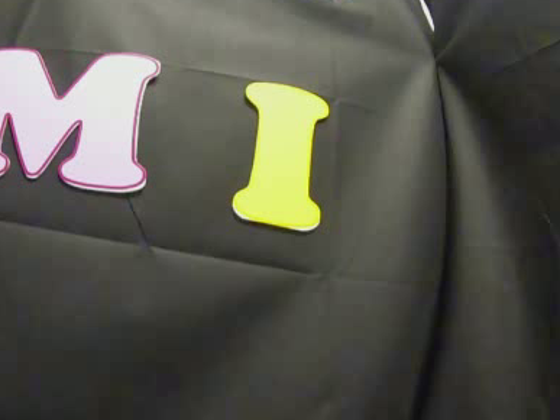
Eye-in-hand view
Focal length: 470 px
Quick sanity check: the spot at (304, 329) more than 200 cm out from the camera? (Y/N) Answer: N
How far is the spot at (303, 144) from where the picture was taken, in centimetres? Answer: 85.4 cm
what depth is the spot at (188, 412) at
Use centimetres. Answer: 66.5 cm
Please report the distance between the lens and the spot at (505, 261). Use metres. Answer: 0.716 m
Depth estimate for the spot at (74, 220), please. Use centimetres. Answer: 71.6 cm
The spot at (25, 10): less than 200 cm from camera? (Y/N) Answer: Y
